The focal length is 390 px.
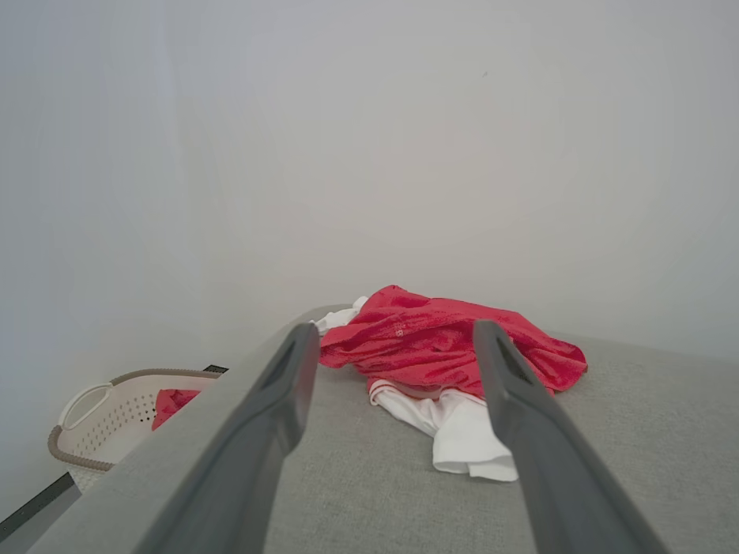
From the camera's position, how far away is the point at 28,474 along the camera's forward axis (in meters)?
0.597

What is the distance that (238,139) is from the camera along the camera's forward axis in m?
0.720

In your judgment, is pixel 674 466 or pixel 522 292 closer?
pixel 674 466

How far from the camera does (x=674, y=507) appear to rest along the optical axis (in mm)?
238

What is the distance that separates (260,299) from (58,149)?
1.375ft

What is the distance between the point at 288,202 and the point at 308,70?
9.06 inches

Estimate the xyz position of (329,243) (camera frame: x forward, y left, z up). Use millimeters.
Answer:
(747, 74, 64)

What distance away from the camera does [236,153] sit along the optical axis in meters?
0.733

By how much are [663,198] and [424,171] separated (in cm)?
37.5

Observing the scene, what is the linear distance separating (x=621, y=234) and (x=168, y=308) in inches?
34.25

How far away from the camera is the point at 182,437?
350 mm

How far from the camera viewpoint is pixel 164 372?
782 mm

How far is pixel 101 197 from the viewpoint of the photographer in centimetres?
66.2

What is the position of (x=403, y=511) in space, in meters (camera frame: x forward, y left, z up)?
(0.261, -0.023, -0.157)

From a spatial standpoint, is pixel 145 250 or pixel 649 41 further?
pixel 145 250

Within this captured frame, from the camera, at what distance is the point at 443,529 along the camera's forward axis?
0.814ft

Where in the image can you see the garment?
(443,347)

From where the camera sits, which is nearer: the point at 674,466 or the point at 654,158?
the point at 674,466
